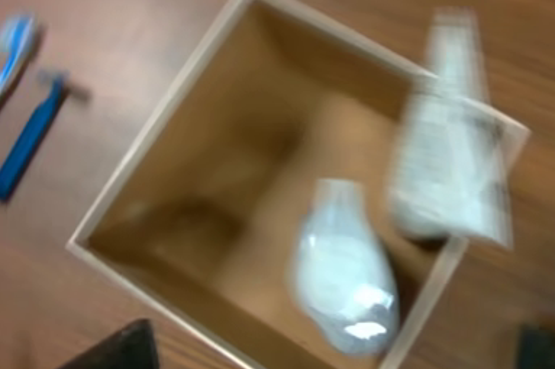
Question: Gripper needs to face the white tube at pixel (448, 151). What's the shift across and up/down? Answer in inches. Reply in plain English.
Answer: Approximately 1.5 in right and 0.2 in up.

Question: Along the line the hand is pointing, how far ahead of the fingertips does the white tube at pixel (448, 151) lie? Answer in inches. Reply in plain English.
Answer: 3.7 in.

